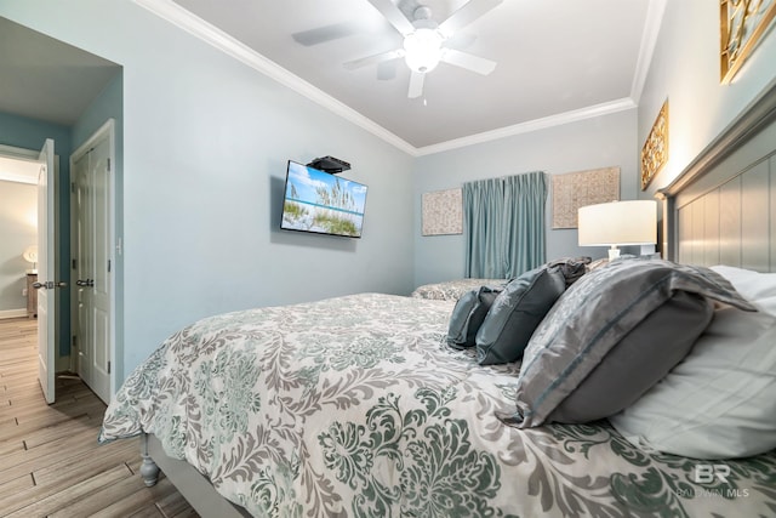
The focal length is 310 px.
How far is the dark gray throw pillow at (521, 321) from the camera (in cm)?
96.4
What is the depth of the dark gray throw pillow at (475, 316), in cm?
115.6
